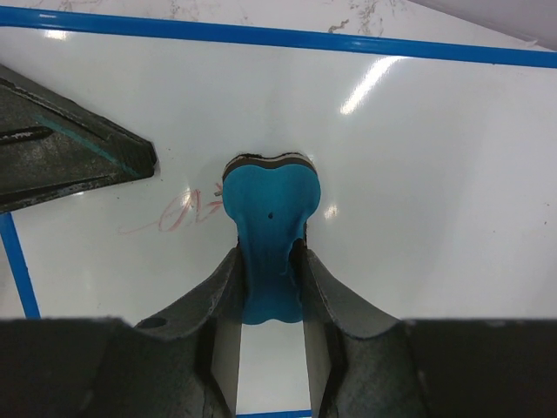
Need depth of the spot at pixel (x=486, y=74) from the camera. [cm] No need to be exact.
14 cm

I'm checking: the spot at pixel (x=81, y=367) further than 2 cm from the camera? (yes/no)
yes

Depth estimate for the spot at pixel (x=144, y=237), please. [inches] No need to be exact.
6 in

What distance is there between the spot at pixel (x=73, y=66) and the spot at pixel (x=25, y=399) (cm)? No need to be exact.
13 cm

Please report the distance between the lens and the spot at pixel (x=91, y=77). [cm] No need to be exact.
13 cm

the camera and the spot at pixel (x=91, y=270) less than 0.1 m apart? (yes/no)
no

